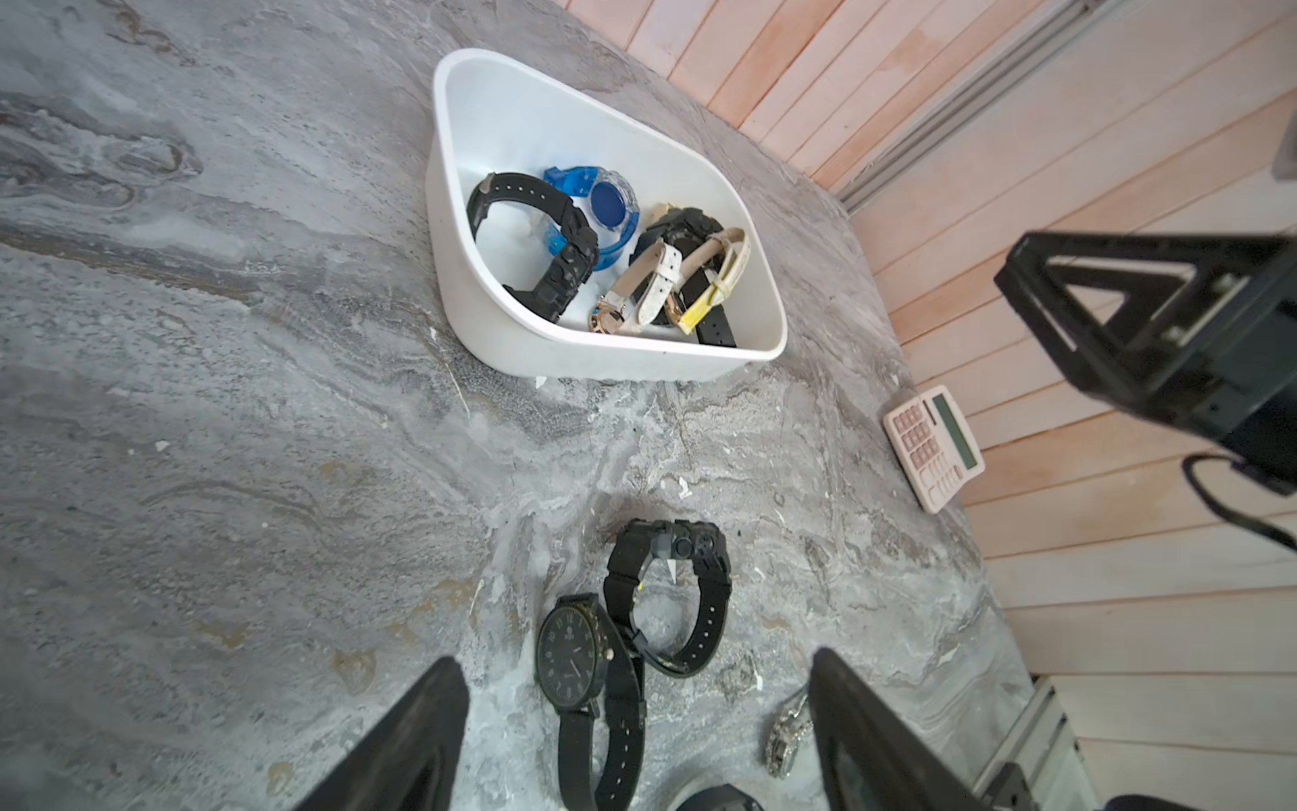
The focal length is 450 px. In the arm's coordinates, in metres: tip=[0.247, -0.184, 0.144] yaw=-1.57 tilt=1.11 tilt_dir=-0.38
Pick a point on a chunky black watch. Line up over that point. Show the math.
Chunky black watch: pixel (646, 538)
Spot straight below the gripper: (449, 680)
Offset right in the image ≈ 0.073 m
Offset up in the image ≈ 0.058 m
Image right, in the arm's axes = (cos(yaw), sin(yaw)) = (cos(-1.57), sin(-1.57)) = (0.001, -1.000)
Image up, in the arm's axes = (-sin(yaw), cos(yaw)) = (1.000, 0.001)
Move = offset right × image right + offset up × image up = 0.073 × (0.001, -1.000) + 0.058 × (1.000, 0.001) = (0.058, -0.073) m
Target = tip + move = (0.247, -0.184) + (0.058, -0.073) = (0.305, -0.257) m
Distance to move = √(0.058² + (-0.073)²) = 0.093 m
Lined up before the move (within 0.02 m)? 0.093 ≥ 0.02, so no
